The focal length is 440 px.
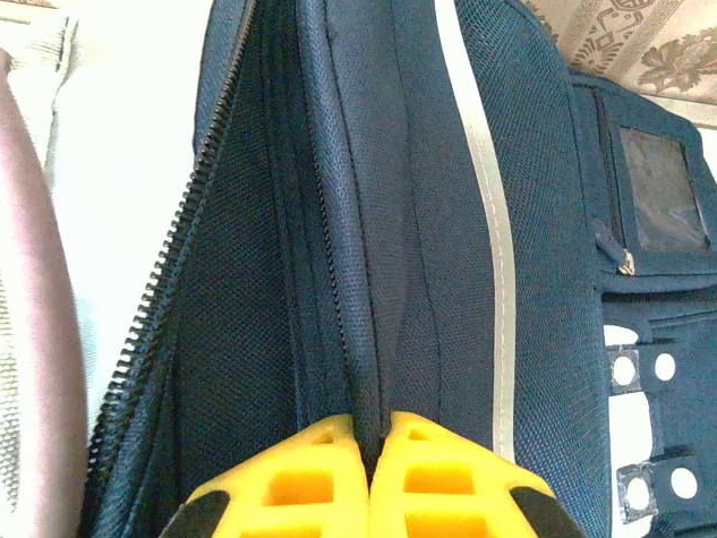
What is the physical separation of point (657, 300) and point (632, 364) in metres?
0.037

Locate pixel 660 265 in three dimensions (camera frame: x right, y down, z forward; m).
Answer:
(0.148, -0.002, 0.213)

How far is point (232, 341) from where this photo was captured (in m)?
0.103

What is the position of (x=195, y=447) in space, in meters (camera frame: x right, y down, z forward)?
(-0.035, 0.039, 0.096)

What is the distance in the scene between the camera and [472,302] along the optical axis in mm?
141

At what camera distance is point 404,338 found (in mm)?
126

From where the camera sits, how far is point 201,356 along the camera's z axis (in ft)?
0.326

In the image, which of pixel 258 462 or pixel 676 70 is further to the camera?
pixel 676 70

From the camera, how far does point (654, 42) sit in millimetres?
348

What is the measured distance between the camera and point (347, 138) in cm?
8.8

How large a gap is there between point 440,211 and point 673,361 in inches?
6.50

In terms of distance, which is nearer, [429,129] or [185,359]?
[185,359]

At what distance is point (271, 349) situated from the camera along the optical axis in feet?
0.347

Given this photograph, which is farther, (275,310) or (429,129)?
(429,129)

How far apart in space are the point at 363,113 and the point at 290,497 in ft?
0.243

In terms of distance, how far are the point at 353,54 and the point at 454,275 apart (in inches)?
2.85

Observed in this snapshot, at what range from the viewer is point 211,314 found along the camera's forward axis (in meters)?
0.102
